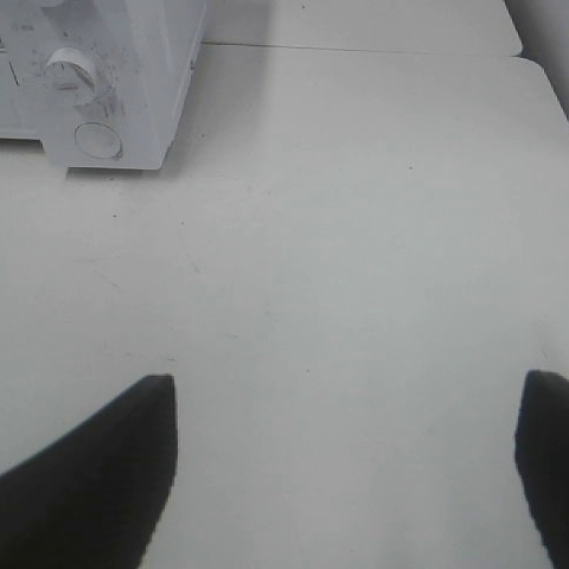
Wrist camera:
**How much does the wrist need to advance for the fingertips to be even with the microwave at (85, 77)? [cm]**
Roughly 35.3 centimetres ahead of the tips.

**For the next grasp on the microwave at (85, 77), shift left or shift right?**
I'm going with left.

